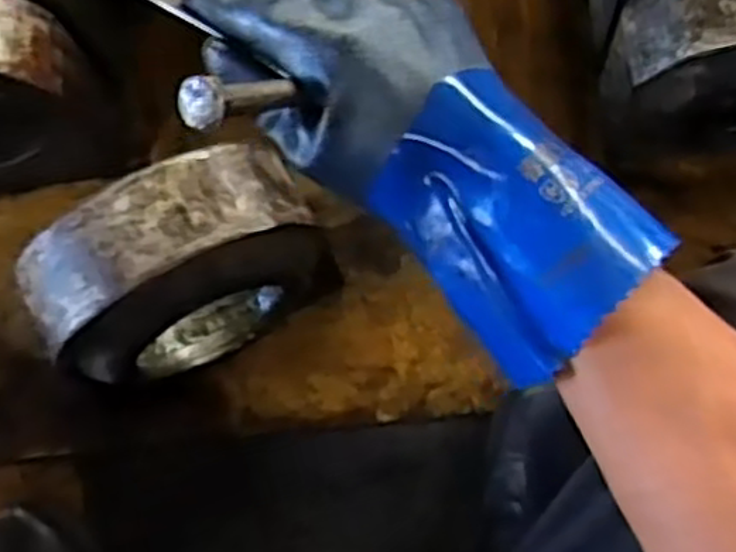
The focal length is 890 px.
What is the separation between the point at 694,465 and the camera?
325 millimetres

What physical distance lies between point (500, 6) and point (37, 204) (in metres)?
0.533

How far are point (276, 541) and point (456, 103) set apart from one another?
0.598 metres

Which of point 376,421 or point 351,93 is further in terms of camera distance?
point 376,421

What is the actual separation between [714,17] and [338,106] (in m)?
0.485

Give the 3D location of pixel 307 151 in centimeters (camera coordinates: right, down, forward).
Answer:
(-2.4, -5.1, 36.7)

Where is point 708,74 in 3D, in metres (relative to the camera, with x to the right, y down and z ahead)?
(0.283, -0.168, 0.707)

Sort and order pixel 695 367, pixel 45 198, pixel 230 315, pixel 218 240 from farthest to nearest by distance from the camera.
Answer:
pixel 45 198
pixel 230 315
pixel 218 240
pixel 695 367

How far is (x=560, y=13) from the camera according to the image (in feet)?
3.127

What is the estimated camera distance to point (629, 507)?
356mm

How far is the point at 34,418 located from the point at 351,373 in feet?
0.967

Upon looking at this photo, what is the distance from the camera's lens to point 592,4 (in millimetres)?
908

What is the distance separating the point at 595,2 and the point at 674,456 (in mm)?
690

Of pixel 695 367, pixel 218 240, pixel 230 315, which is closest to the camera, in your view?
pixel 695 367

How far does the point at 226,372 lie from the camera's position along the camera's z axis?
0.880 m

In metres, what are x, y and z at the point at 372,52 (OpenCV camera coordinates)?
(0.002, -0.086, 0.345)

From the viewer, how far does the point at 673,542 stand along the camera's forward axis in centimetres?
33.7

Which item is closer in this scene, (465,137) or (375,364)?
(465,137)

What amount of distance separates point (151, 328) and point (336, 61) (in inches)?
15.45

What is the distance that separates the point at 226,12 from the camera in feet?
1.230

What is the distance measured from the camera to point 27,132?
0.947m

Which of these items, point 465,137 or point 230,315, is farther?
point 230,315

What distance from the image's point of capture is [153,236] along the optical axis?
2.191ft
